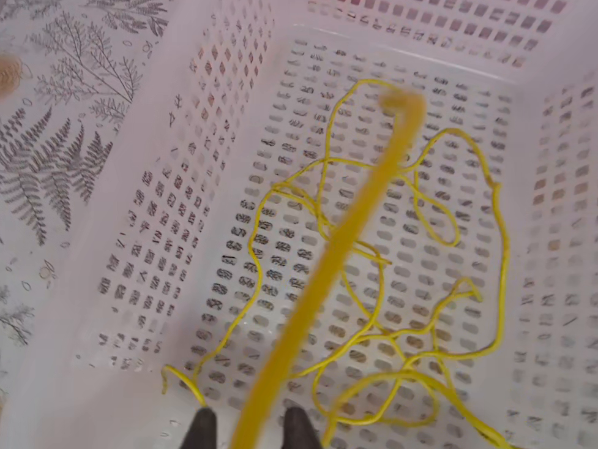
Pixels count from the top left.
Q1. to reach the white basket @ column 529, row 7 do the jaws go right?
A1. yes

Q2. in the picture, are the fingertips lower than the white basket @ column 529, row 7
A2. yes

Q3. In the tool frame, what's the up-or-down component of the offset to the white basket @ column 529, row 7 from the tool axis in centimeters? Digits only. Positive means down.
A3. -7.0

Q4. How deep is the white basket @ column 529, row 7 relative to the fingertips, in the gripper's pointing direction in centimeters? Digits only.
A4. 22.8

